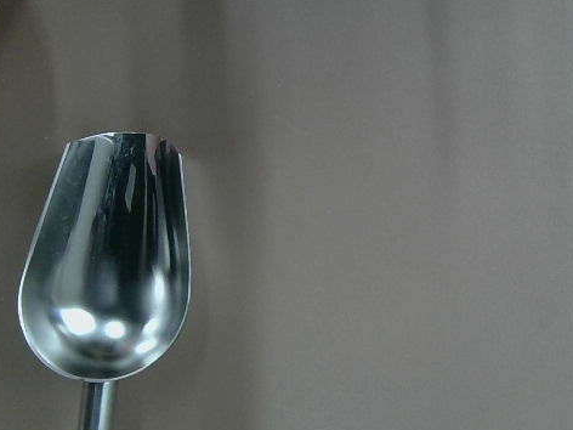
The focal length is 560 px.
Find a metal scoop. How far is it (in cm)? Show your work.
Pixel: (106, 282)
Endpoints: (18, 300), (173, 342)
Apparent size = √((173 - 18)² + (342 - 300)²) = 161 px
True size ≈ 9.0 cm
Depth = focal length × true size / apparent size = 560 × 9.0 / 161 = 31.3 cm
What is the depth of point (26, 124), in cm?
35.5
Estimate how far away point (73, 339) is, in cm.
31.5
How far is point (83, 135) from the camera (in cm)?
35.5
